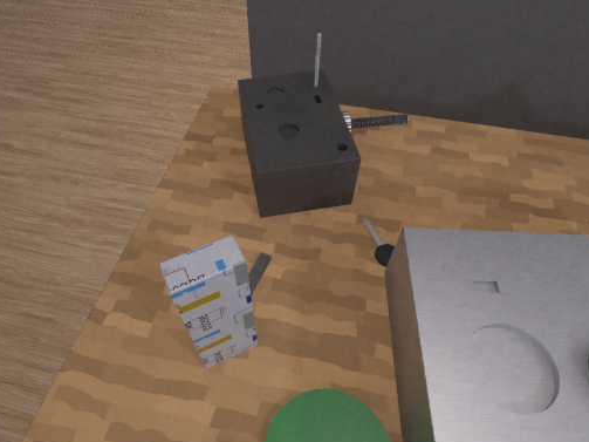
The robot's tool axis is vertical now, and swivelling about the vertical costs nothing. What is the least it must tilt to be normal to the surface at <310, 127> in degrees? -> 0
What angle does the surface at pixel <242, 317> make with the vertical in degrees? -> 0
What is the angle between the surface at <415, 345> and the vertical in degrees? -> 1
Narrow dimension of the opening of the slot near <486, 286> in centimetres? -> 0.9
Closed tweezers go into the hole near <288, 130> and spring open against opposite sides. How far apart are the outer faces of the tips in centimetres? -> 2.0
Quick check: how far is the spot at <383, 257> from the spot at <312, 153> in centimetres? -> 11.5
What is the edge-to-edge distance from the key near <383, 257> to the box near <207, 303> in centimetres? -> 13.0
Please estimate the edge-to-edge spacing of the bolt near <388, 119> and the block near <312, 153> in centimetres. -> 1.4
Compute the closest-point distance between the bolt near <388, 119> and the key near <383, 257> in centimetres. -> 11.0
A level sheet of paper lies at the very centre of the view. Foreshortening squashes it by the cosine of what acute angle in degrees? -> 36
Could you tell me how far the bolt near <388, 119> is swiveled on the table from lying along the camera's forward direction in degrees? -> 80
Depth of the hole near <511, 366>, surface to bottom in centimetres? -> 0.6
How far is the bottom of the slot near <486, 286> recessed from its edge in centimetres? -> 0.4
